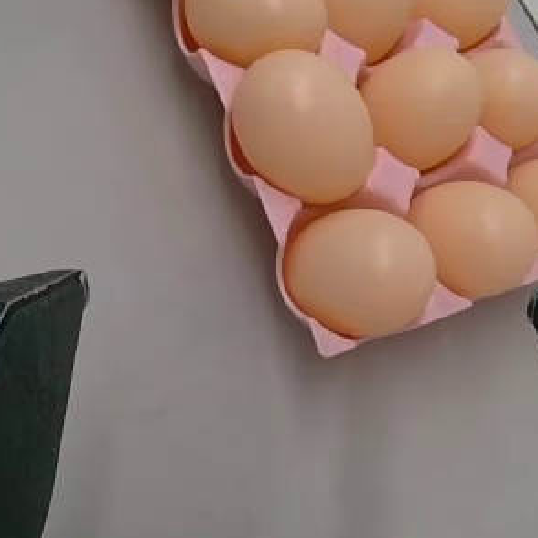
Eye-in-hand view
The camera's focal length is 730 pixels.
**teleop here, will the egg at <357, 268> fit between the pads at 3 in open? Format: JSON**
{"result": true}

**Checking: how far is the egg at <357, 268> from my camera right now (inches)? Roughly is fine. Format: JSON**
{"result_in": 8}

